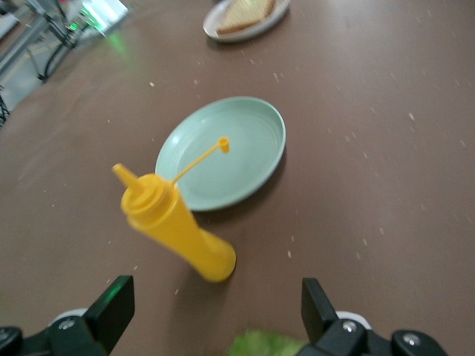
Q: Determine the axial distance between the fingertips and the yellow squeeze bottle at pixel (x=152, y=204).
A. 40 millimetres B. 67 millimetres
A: A. 40 millimetres
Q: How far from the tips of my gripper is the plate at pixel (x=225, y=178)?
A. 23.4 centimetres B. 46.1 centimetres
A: A. 23.4 centimetres
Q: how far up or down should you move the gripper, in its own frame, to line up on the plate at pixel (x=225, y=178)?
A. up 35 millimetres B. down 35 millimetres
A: A. up 35 millimetres
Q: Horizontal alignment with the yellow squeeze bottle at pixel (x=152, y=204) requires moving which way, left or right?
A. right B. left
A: B. left
